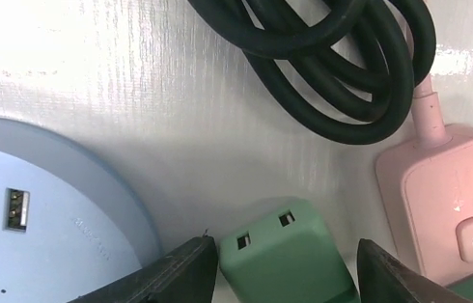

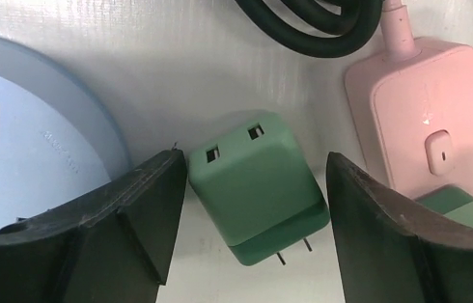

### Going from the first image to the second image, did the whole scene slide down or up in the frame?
Up.

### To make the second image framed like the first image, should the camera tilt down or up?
Up.

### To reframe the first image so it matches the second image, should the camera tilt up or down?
Down.

